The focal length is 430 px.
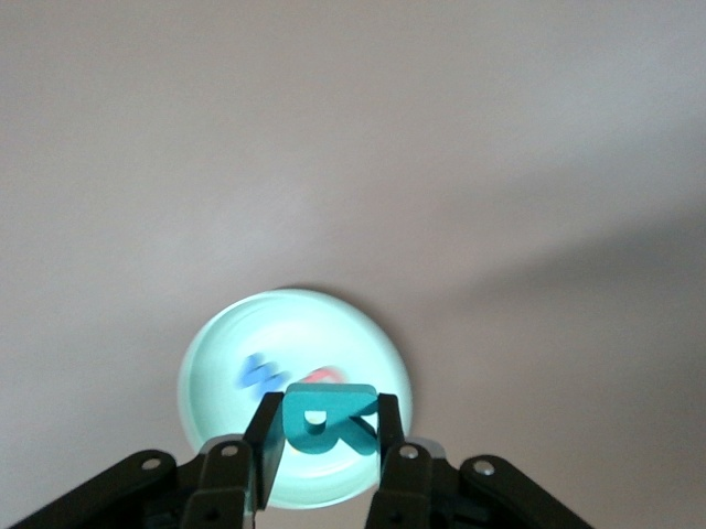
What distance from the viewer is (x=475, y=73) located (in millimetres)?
340

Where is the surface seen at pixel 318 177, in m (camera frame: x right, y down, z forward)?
(-0.033, -0.078, 0.368)

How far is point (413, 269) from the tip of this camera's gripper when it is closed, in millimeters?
221

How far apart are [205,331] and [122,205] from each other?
0.14 m

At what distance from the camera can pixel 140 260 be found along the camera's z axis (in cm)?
39.9

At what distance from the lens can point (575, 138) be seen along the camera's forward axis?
1.107 feet

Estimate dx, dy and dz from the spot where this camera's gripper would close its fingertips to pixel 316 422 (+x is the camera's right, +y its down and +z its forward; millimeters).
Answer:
(-11, 17, 57)

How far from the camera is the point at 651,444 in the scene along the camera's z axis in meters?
0.36

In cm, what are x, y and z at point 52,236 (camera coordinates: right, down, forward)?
(-29.2, -3.2, 40.7)

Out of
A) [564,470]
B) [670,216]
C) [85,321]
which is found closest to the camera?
[670,216]

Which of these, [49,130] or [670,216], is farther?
[49,130]

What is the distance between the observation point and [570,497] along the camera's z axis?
0.38m

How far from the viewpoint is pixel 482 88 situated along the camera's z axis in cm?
34.1

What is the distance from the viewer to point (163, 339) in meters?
0.41

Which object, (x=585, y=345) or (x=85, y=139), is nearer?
(x=585, y=345)

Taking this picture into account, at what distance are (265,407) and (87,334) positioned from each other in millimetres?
356

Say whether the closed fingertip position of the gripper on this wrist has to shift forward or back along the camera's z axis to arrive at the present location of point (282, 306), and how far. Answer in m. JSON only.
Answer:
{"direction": "forward", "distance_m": 0.209}

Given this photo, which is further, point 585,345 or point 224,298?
point 224,298

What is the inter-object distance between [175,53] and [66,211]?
0.591 feet

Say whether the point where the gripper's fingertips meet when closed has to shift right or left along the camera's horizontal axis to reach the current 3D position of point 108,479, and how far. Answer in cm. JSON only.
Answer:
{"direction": "left", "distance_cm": 4.9}

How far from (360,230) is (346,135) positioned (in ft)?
0.27

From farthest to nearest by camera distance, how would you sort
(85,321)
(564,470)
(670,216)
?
(85,321), (564,470), (670,216)

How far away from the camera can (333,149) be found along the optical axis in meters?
0.36

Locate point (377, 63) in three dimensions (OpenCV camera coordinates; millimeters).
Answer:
(17, -169, 349)

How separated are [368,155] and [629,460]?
13.61 inches

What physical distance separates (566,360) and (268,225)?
0.28 metres

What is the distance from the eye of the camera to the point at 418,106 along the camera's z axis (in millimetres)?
349
